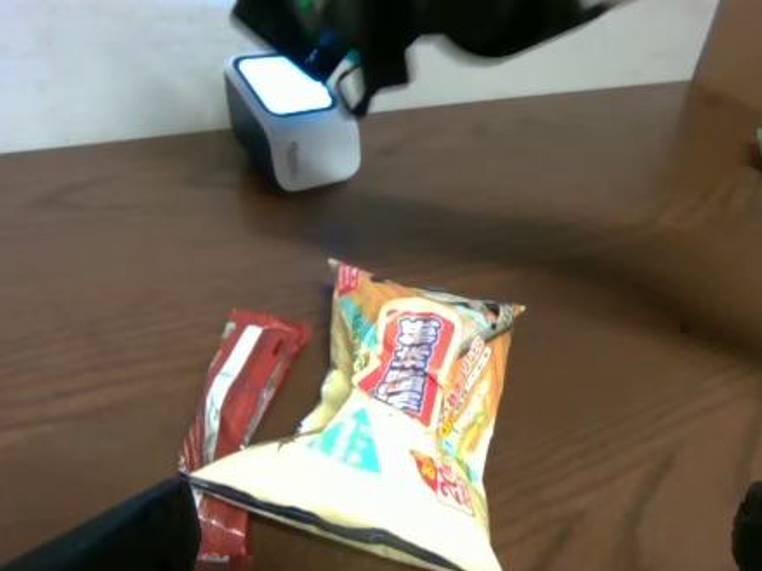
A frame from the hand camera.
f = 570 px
Measured left/right from the fingertips, the yellow snack bag at pixel (372, 479) sits 0.036 metres left.
Along the tool axis, the packet at pixel (262, 341) sits beyond the tool tip by 0.231 metres.
Measured along the approach axis, the fingertips are short of the yellow snack bag at pixel (372, 479) by 0.107 metres.
The TCP must translate sideways to align with the packet at pixel (262, 341), by 0.122 metres left.
